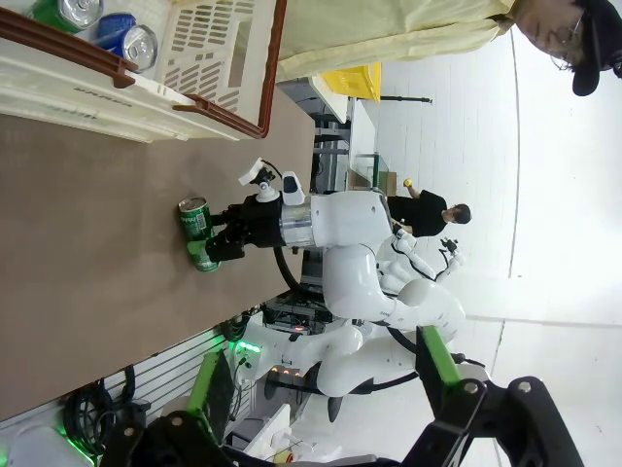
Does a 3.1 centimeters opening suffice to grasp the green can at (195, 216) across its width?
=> no
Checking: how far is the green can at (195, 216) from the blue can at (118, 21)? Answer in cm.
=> I get 34.0 centimeters.
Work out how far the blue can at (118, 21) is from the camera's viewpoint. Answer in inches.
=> Looks like 12.7 inches.
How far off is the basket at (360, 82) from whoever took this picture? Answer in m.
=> That's 1.271 meters.
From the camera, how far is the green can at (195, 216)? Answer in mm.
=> About 576 millimeters from the camera.
